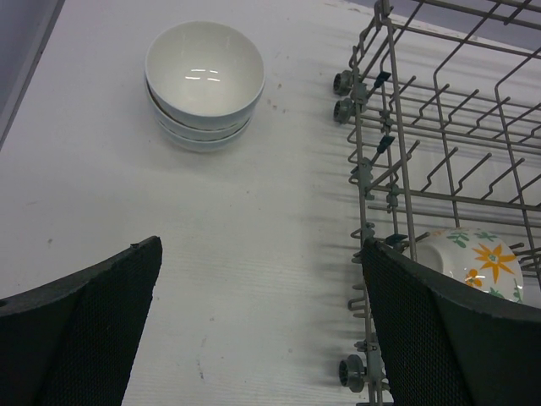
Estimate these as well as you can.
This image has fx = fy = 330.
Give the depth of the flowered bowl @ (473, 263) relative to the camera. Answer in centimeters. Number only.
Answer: 27.5
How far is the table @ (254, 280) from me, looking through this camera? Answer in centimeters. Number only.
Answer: 37.7
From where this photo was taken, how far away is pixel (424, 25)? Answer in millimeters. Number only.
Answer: 570
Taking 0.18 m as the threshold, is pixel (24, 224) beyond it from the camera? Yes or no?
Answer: Yes.
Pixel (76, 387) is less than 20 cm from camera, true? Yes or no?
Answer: Yes.
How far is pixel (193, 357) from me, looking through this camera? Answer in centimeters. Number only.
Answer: 33.9
